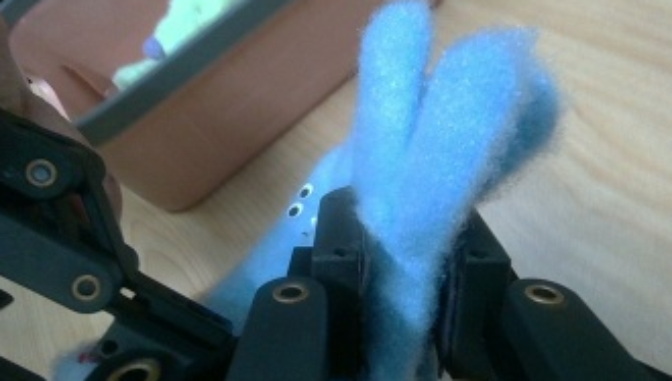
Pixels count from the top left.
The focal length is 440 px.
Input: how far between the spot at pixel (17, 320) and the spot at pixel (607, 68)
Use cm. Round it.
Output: about 37 centimetres
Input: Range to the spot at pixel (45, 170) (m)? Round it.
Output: about 0.08 metres
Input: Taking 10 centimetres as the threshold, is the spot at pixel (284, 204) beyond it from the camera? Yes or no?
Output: yes
